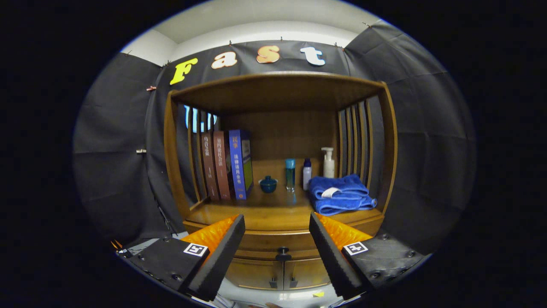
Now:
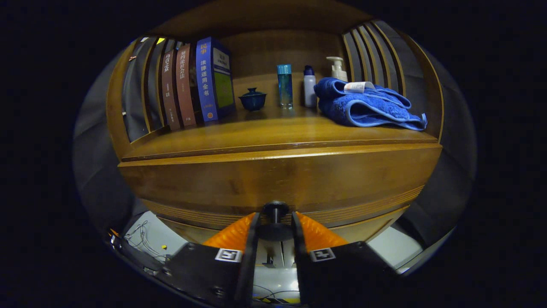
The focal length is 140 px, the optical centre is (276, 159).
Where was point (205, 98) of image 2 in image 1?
[238, 184]
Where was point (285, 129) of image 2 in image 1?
[289, 220]
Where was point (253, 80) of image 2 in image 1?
[267, 162]
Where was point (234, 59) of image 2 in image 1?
[254, 141]
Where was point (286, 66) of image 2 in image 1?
[292, 161]
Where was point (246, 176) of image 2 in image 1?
[274, 241]
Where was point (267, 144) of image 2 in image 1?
[282, 231]
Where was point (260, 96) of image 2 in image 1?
[273, 185]
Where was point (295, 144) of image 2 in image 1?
[292, 231]
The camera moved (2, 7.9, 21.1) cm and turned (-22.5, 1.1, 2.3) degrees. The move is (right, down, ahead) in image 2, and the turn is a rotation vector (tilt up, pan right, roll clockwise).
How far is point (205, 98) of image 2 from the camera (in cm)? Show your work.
In image 1: (238, 184)
Lens distortion: too large to triangulate
Depth: about 26.4 cm
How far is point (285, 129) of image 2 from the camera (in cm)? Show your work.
In image 1: (289, 220)
Lens distortion: too large to triangulate
Depth: about 15.7 cm
